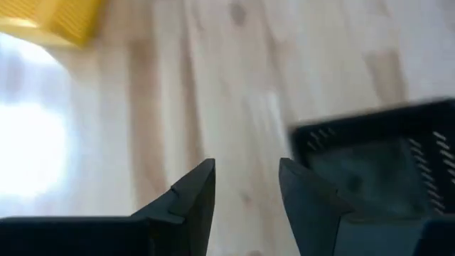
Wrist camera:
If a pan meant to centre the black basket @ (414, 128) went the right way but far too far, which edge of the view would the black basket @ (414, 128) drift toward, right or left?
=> left
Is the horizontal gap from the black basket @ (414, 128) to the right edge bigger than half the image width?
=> no
